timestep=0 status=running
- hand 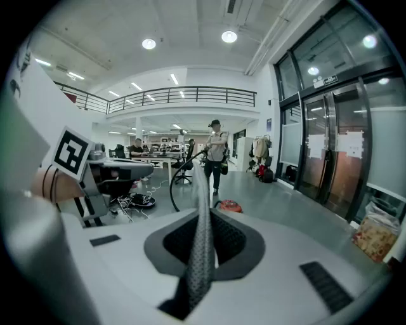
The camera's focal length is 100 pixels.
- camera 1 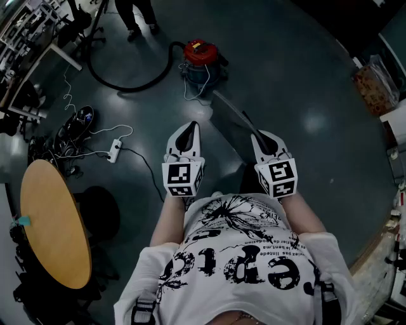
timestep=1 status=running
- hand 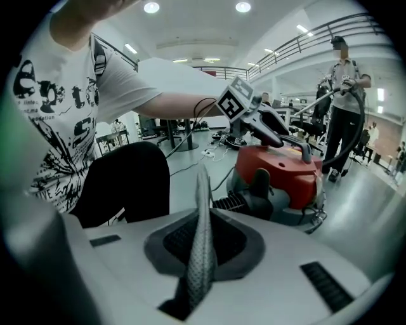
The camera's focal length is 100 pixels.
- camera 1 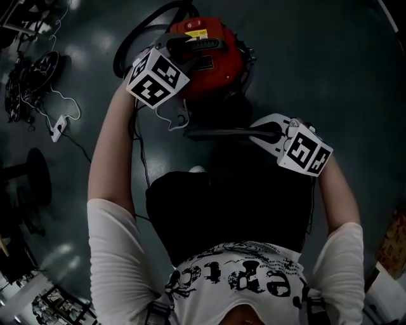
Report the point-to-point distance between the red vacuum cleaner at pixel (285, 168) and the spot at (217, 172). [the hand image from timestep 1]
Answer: Around 2.9 feet.
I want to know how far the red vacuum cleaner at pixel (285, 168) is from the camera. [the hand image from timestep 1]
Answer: Around 0.4 feet.
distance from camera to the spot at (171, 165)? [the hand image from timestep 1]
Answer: The depth is 4.0 feet.
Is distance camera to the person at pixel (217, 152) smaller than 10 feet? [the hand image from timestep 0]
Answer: Yes.
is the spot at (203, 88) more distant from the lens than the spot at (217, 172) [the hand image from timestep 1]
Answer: Yes.
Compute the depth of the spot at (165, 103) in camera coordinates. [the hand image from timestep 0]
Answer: I'd estimate 12.1 feet.
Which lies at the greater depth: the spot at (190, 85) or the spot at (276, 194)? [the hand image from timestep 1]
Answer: The farther one is the spot at (190, 85).
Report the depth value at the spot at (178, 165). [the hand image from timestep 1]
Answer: It's about 3.9 feet away.
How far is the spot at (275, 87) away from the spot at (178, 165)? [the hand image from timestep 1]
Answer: My estimate is 16.8 feet.
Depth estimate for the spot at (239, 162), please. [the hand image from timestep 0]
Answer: I'd say 16.8 feet.
